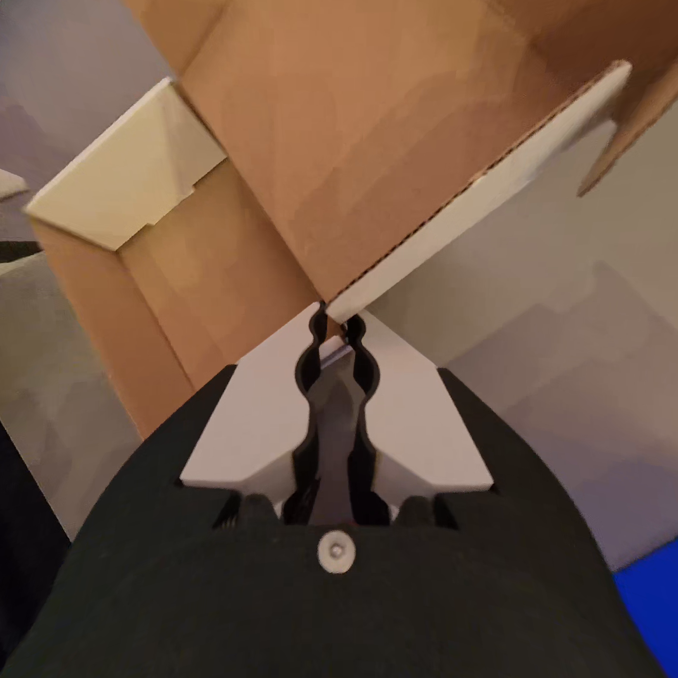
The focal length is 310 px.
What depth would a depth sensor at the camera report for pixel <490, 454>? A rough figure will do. 0.07 m
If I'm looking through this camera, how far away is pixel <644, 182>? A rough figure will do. 0.16 m
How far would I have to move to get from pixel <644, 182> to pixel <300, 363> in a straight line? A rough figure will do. 0.19 m
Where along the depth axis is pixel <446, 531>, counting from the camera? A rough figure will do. 0.05 m
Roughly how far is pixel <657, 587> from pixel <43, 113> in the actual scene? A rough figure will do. 0.46 m
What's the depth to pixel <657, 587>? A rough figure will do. 0.14 m
